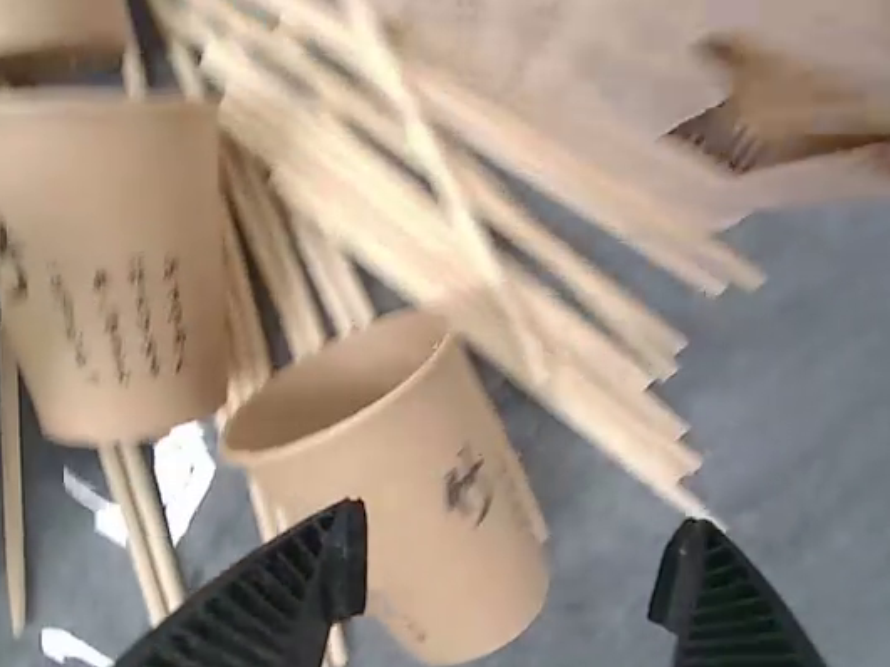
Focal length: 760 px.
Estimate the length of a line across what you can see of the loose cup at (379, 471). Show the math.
Physical size: about 10.7 cm
Edge pixels: (317, 355), (479, 658)
Apparent size = sqrt((479 - 317)^2 + (658 - 355)^2) = 344 px
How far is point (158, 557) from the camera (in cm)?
26.6
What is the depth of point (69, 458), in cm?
26.1
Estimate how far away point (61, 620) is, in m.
0.271
